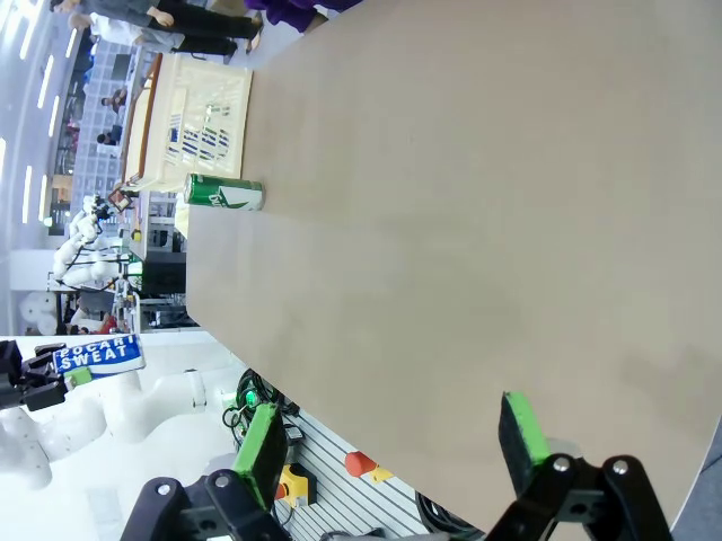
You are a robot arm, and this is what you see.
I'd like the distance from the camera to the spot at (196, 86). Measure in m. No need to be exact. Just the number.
0.66

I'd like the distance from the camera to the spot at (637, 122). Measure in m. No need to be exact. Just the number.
0.20

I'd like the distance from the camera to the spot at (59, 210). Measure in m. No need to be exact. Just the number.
3.55

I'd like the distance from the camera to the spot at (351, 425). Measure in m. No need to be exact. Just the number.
0.46

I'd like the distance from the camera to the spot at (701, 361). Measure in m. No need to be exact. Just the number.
0.17

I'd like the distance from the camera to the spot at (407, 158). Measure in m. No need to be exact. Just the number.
0.39

